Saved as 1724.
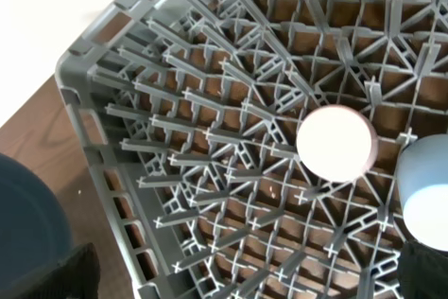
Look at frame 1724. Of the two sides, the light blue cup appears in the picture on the right.
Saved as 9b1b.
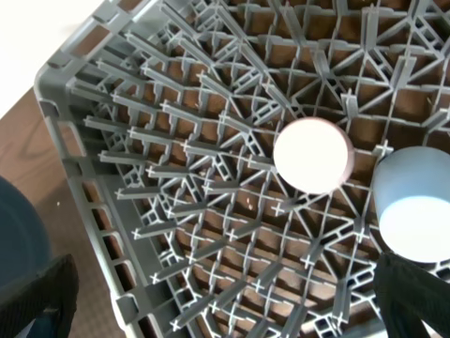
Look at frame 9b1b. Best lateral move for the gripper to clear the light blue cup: left.
